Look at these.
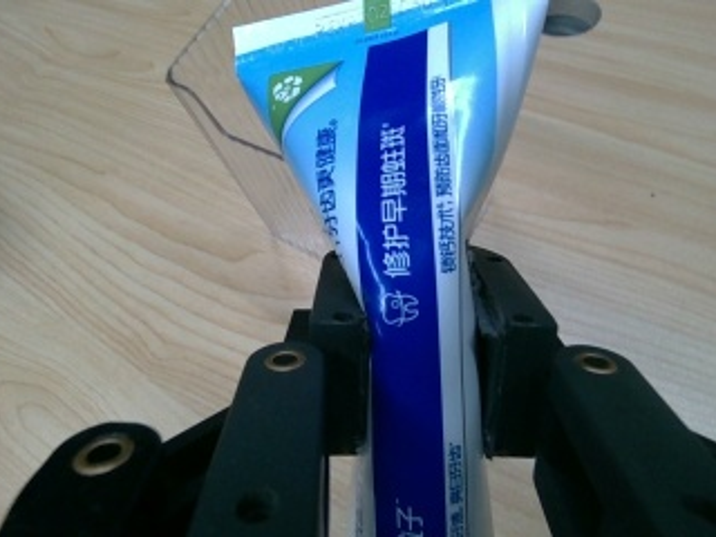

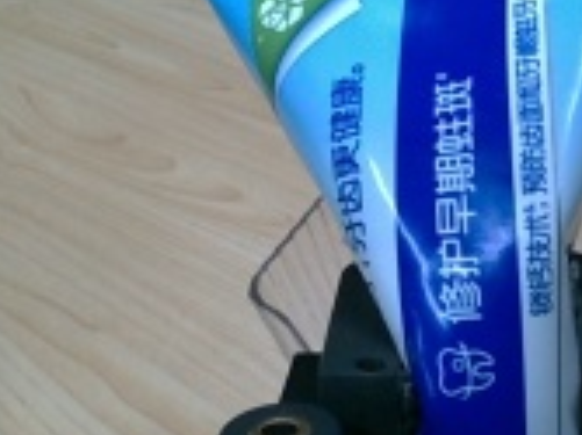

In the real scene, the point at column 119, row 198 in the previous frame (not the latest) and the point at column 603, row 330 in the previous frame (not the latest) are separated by 281 millimetres, point to point.
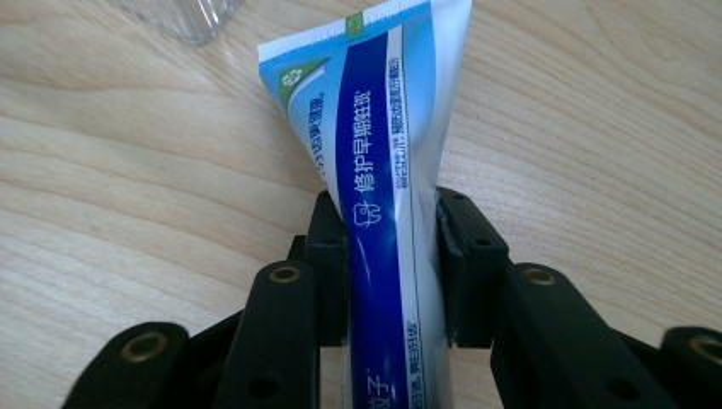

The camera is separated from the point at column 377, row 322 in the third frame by 77 millimetres.
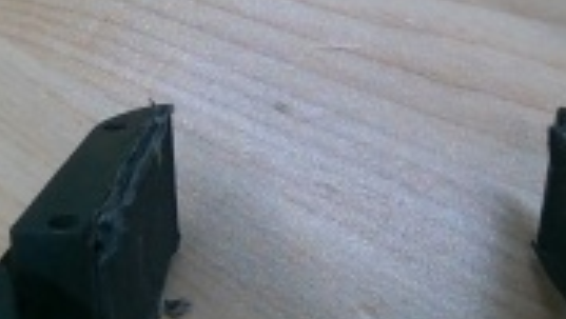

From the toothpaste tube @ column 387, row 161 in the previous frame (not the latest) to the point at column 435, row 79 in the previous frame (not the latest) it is 21 millimetres.
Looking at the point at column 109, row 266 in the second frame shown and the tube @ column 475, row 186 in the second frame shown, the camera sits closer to the tube @ column 475, row 186 in the second frame shown.
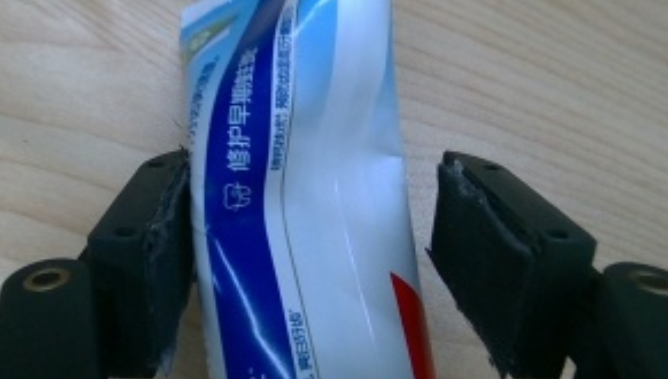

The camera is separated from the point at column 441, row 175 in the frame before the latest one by 112 millimetres.
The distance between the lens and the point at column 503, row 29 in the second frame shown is 81 millimetres.
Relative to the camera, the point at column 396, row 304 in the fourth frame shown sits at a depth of 102 millimetres.
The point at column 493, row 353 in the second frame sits 76 millimetres from the camera.
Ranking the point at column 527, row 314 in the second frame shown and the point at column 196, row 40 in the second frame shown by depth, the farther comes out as the point at column 196, row 40 in the second frame shown.
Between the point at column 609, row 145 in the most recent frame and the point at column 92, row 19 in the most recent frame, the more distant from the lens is the point at column 609, row 145 in the most recent frame.
